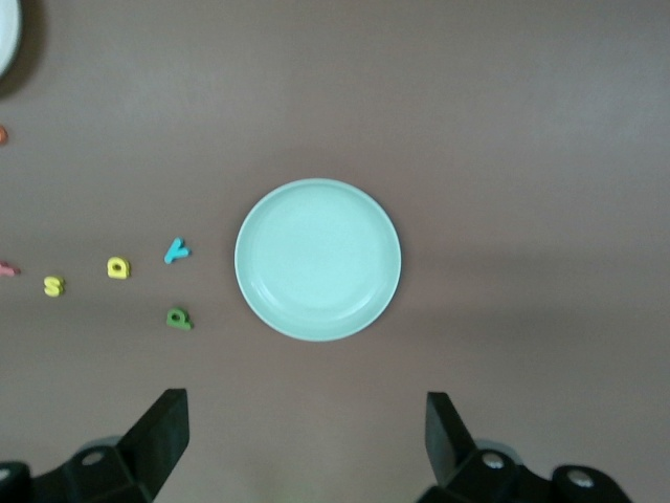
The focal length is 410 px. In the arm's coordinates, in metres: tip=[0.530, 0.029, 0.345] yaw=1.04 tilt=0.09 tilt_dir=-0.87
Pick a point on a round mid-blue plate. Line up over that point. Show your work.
Round mid-blue plate: at (317, 250)
Going straight down, the gripper lands at: (334, 246)
Error right in the image ≈ -0.020 m
Error up in the image ≈ -0.006 m
Image right, in the arm's axes = (cos(yaw), sin(yaw)) = (cos(1.04), sin(1.04)) = (0.506, 0.862)
Image up, in the arm's axes = (-sin(yaw), cos(yaw)) = (-0.862, 0.506)
Move = error right × image right + error up × image up = -0.020 × (0.506, 0.862) + (-0.006) × (-0.862, 0.506) = (-0.005, -0.020) m
New position = tip + move = (0.530, 0.029) + (-0.005, -0.020) = (0.525, 0.009) m
Length of the move = √((-0.005)² + (-0.020)²) = 0.021 m
Lined up before moving (within 0.02 m)? 0.021 ≥ 0.02, so no
